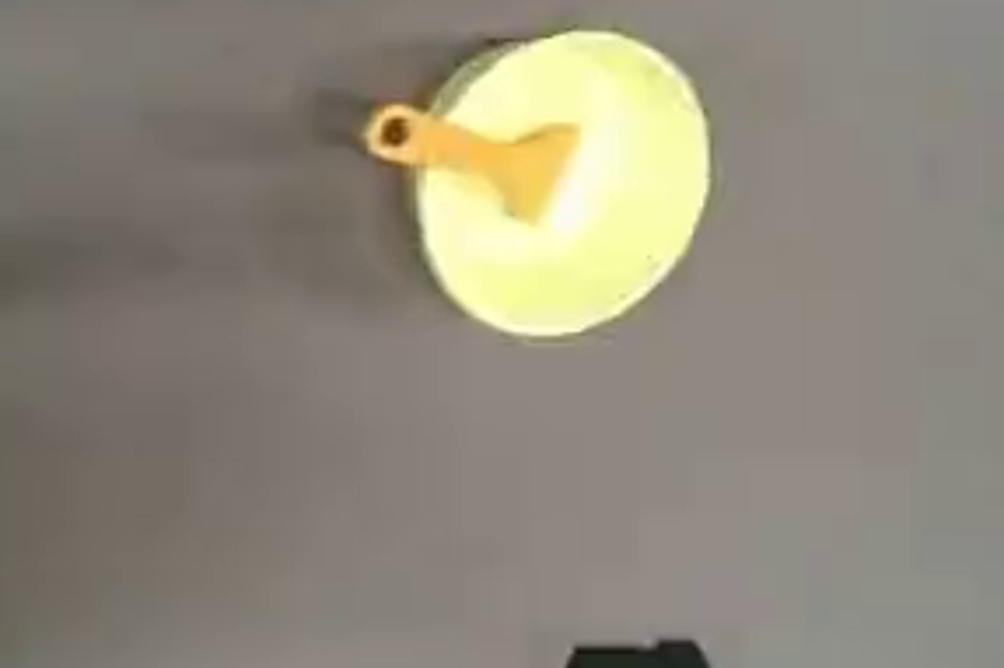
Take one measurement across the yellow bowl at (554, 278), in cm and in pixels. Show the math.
True size ≈ 11.5 cm
Edges: (561, 36), (561, 334)
Size in pixels = 334 − 36 = 298 px
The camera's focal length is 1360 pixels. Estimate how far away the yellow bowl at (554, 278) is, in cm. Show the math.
Depth = focal length × true size / size in pixels = 1360 × 11.5 / 298 = 52.5 cm
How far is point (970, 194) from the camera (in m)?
0.629
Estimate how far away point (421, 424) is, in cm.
57.4
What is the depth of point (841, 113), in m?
0.590
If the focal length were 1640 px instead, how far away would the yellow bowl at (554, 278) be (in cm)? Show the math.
Depth = focal length × true size / size in pixels = 1640 × 11.5 / 298 = 63.3 cm
